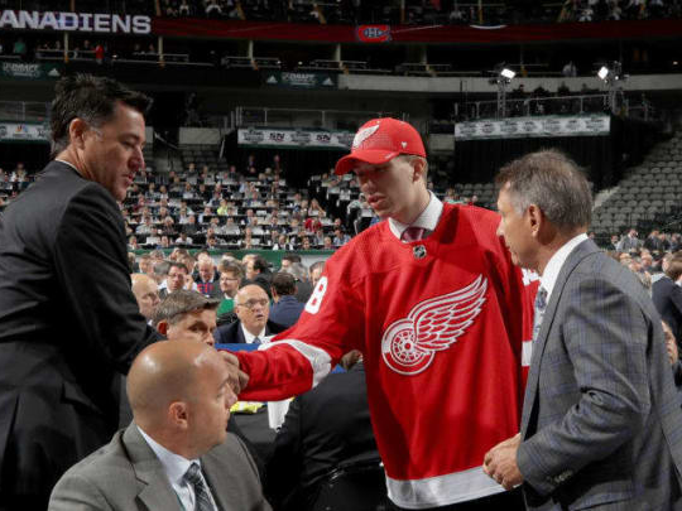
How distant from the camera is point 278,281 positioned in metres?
7.74

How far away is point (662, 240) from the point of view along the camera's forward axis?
876 inches

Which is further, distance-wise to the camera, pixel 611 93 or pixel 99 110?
pixel 611 93

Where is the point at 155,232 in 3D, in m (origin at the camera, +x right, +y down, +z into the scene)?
(-4.53, -0.56, 21.86)

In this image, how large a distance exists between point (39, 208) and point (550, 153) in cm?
129

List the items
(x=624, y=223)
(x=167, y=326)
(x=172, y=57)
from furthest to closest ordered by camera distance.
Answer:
(x=172, y=57), (x=624, y=223), (x=167, y=326)

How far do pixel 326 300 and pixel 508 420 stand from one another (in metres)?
0.64

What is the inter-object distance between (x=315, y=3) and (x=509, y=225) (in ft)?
113

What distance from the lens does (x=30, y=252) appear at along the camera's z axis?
212 centimetres

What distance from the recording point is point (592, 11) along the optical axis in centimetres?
3455

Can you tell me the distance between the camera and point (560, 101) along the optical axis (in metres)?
28.2

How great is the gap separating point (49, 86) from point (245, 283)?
1003 inches

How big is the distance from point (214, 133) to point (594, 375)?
29939 millimetres

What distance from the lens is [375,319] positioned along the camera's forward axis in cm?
267

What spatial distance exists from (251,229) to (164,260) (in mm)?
11099

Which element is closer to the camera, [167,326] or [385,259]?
[385,259]

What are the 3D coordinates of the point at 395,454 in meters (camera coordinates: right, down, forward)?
(0.16, 0.59, 2.64)

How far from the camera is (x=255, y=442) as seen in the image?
4.40 metres

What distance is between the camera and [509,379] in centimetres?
259

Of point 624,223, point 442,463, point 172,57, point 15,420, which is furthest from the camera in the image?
point 172,57

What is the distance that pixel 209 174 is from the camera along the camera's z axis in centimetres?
2759

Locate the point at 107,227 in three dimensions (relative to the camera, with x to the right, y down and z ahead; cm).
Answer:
(-56, -7, 216)

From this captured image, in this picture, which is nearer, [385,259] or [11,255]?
[11,255]
